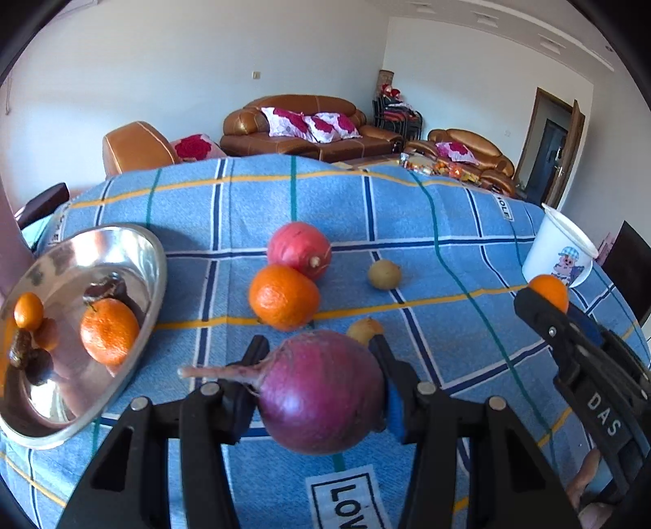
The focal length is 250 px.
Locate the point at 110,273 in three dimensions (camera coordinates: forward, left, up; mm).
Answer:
(185, 209, 5)

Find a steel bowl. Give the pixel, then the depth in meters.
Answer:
(153, 261), 0.166 meters

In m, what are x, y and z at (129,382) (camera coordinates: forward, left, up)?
(0.120, 0.127, -0.070)

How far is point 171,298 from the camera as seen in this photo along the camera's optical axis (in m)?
0.176

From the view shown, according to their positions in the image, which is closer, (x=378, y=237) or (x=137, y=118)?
(x=378, y=237)

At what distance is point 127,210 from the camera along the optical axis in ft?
0.671

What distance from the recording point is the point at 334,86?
264.0cm

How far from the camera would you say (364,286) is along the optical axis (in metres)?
0.210

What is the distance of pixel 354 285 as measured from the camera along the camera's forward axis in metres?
0.209

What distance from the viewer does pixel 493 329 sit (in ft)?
0.592

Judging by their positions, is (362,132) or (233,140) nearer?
(233,140)

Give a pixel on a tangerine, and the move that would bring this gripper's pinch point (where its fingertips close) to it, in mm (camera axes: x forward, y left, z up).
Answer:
(109,330), offset (-17, 133, 2)

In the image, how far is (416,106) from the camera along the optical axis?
308.3cm

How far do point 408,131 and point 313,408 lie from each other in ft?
12.994

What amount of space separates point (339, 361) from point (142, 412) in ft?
0.223

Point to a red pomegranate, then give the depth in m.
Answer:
(299,248), 0.177 m

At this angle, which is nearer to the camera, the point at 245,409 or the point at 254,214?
the point at 245,409

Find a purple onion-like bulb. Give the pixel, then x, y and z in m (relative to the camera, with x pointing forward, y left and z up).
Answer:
(322,391), at (0.073, -0.001, -0.035)

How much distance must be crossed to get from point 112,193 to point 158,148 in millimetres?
915

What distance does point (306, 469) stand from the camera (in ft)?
0.335

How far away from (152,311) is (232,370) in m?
0.086
